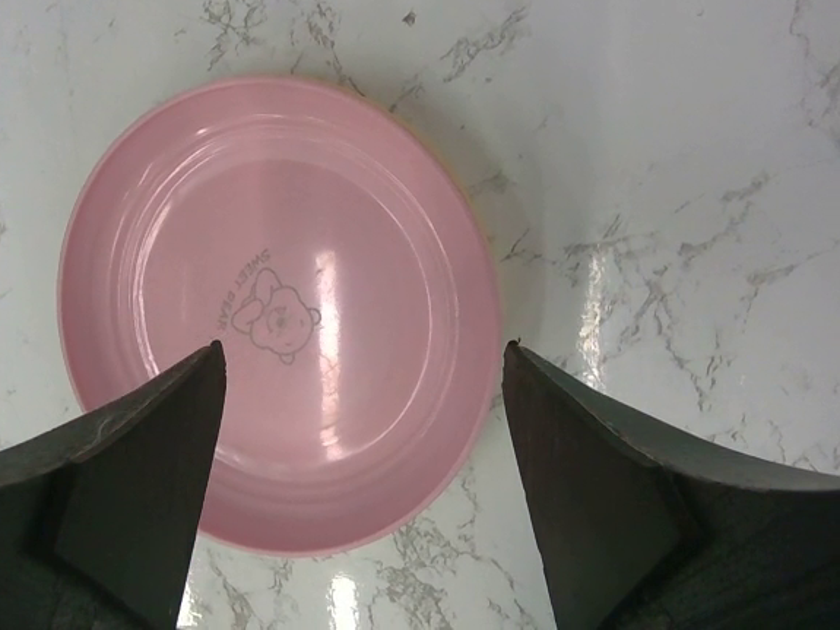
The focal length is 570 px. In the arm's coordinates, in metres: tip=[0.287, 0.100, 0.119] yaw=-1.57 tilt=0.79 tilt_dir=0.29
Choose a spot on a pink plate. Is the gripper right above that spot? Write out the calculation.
Pink plate: pixel (266, 217)
Going straight down, the gripper lands at: (430, 301)
Error right in the image ≈ -0.073 m
Error up in the image ≈ 0.037 m
Image right, in the arm's axes = (cos(yaw), sin(yaw)) = (cos(-1.57), sin(-1.57)) = (0.001, -1.000)
Image up, in the arm's axes = (-sin(yaw), cos(yaw)) = (1.000, 0.001)
Move = error right · image right + error up · image up = -0.073 · (0.001, -1.000) + 0.037 · (1.000, 0.001) = (0.037, 0.073) m
Target = tip + move = (0.287, 0.100) + (0.037, 0.073) = (0.324, 0.173) m
Length of the move = √(0.037² + 0.073²) = 0.082 m
Lined up (within 0.02 m)? 0.082 ≥ 0.02, so no
